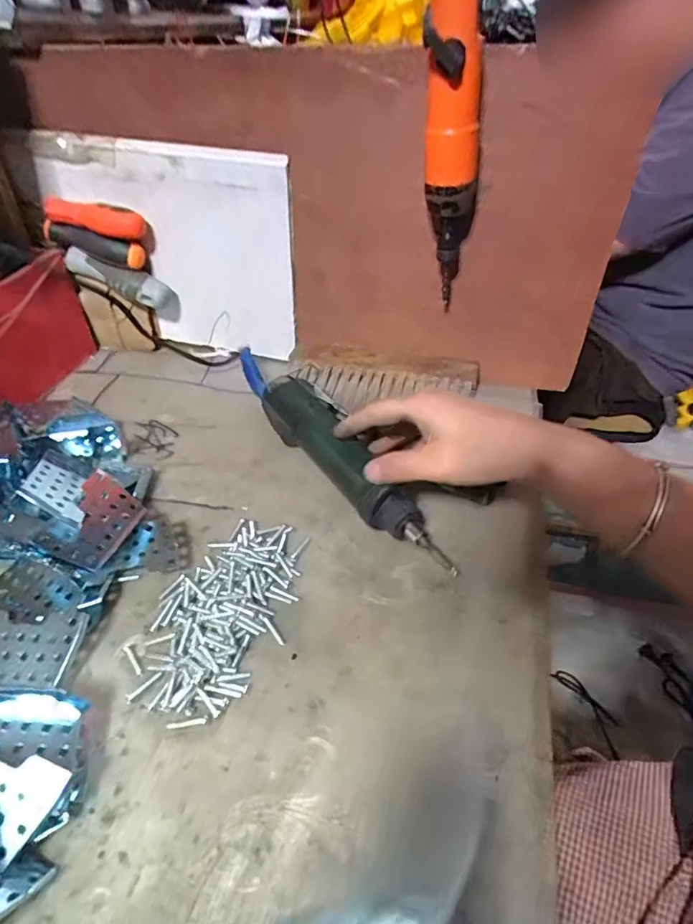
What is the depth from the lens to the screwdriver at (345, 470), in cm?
44.2
